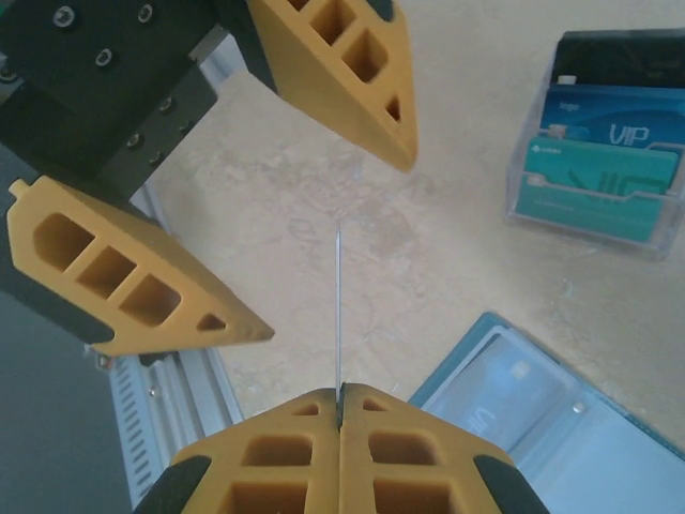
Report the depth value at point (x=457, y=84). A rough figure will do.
0.42 meters
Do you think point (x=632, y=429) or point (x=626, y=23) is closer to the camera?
point (x=632, y=429)
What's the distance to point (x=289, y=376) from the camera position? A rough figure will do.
0.36 meters
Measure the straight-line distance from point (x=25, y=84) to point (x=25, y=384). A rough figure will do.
0.55 meters
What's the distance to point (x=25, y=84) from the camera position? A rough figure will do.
0.11 meters
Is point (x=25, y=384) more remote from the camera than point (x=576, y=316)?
yep
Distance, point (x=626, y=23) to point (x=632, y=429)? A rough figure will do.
0.34 meters
